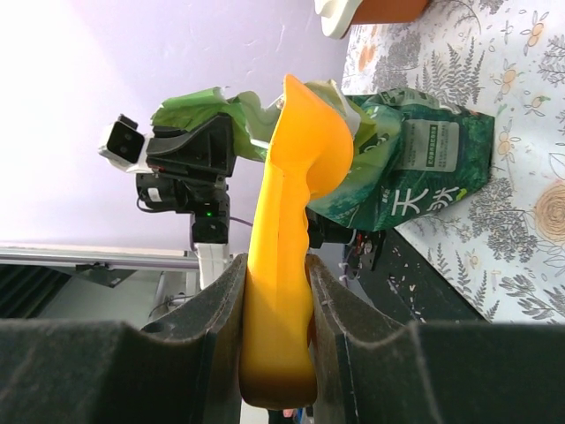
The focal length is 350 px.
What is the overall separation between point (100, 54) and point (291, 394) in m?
0.860

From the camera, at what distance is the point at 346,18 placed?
0.400 metres

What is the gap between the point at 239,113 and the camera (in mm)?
337

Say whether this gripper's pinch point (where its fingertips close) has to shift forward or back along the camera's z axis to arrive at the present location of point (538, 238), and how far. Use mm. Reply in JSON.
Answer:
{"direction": "forward", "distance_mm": 104}

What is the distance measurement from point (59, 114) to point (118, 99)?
0.139 meters

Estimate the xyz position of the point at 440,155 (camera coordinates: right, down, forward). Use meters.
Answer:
(0.140, -0.054, 0.305)

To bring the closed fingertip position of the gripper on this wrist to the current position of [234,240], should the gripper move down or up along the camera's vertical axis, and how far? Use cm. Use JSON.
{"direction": "down", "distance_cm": 4.8}

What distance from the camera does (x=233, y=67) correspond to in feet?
2.575

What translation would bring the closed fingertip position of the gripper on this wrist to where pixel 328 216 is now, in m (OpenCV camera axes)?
(0.047, -0.018, 0.193)

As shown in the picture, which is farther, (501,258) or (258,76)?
(258,76)

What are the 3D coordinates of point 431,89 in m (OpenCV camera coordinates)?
(0.177, -0.150, 0.410)

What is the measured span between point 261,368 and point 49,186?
934 millimetres

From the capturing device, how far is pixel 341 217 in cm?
34.0

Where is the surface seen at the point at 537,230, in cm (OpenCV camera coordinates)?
(18.8, 1.1, 25.4)

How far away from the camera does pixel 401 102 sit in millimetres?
316

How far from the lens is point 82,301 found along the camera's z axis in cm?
360.6

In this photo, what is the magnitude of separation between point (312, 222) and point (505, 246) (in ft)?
0.982

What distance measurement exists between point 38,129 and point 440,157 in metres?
0.862

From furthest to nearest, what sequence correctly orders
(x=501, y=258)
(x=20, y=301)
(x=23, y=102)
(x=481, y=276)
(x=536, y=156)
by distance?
1. (x=20, y=301)
2. (x=23, y=102)
3. (x=481, y=276)
4. (x=501, y=258)
5. (x=536, y=156)

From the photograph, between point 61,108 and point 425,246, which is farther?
point 61,108

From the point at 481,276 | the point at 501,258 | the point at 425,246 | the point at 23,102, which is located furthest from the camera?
the point at 23,102

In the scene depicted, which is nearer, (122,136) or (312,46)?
(122,136)

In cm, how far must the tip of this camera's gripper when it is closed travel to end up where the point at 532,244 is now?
21.8

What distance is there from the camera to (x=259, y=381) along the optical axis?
0.100m

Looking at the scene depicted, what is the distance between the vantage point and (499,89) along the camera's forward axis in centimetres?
30.2

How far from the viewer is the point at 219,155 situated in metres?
0.395

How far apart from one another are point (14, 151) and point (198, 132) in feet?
2.267
